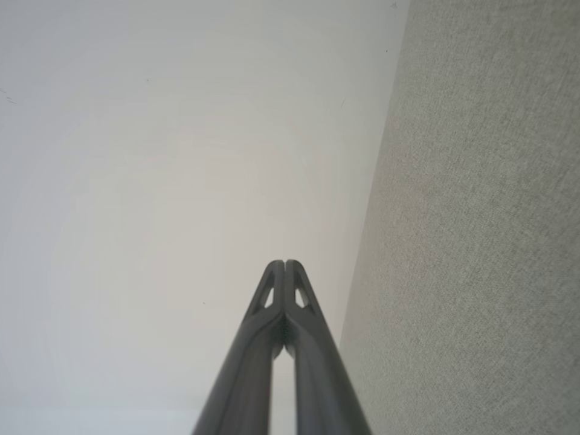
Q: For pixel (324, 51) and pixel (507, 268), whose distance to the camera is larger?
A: pixel (324, 51)
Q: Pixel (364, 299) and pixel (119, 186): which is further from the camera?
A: pixel (119, 186)
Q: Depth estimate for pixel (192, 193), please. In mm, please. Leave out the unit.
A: 591
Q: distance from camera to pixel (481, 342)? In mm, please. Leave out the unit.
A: 179
